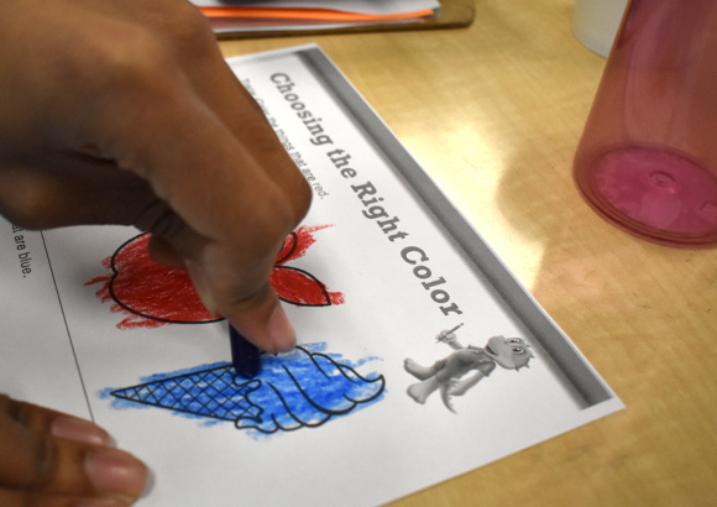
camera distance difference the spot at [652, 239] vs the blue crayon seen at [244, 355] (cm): 6
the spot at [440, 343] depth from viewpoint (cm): 32
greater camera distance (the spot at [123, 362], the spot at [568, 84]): spot at [568, 84]
